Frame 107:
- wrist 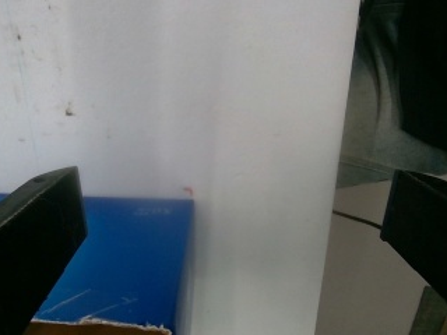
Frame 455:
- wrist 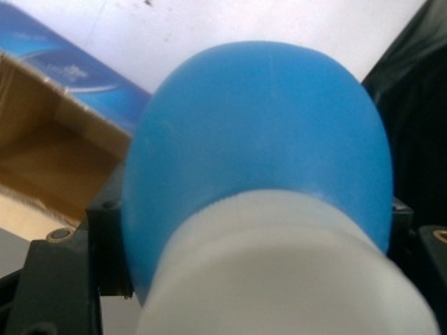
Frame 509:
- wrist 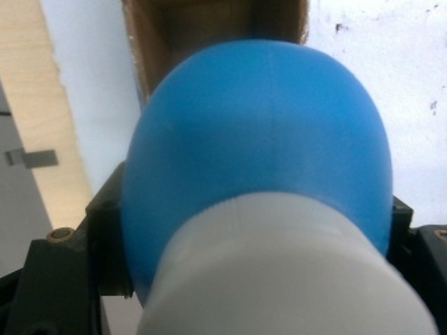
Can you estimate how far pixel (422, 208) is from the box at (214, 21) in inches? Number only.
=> 13.7
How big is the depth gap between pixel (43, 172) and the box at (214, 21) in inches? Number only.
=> 2.8
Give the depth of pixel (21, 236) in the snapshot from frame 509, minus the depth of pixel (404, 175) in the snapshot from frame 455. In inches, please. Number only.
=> 26.1
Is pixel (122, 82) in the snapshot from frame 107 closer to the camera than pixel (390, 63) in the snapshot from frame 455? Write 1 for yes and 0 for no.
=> 1
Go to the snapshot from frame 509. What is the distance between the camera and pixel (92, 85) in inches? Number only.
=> 13.2
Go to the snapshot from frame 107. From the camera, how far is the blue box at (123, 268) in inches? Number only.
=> 7.8
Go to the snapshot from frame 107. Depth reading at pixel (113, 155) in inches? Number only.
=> 11.5
